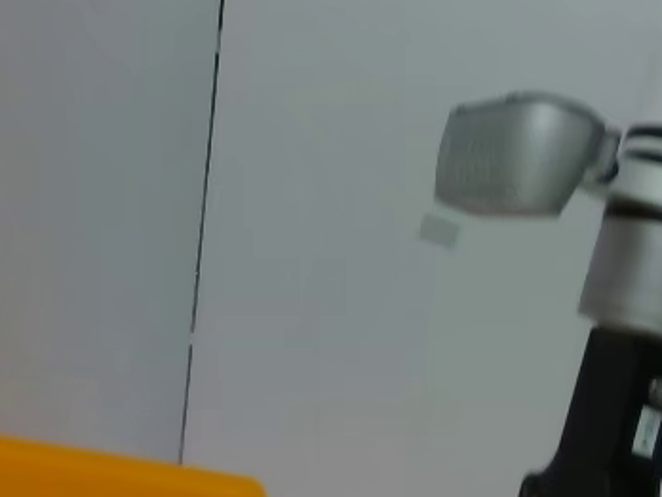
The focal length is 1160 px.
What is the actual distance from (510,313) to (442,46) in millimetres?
210

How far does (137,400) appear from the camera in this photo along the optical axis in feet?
2.866

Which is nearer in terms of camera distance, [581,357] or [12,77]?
[12,77]

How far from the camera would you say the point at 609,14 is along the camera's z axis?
861mm

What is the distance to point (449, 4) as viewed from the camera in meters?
0.892

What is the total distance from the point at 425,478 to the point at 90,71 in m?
0.391

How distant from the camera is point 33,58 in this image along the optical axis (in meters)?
0.711

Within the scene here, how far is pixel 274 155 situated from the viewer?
92.6 cm

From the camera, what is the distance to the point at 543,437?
86.6 centimetres

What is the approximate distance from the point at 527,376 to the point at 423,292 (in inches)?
3.87

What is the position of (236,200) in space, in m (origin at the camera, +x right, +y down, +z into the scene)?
(-0.076, -0.039, 0.933)

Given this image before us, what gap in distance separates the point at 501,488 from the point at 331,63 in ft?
1.144

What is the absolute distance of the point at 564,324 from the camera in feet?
2.836

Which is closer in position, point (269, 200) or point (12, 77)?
point (12, 77)

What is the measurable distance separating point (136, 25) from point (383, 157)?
0.217m

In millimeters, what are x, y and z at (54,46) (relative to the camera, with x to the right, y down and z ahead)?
(-178, -130, 733)

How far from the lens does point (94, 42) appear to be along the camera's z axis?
77.6 cm

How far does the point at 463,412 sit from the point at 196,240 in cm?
25.2

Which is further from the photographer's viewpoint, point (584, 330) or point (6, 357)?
point (584, 330)

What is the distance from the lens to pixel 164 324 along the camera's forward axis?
35.51 inches

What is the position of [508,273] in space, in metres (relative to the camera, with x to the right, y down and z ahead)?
(0.132, 0.018, 0.876)
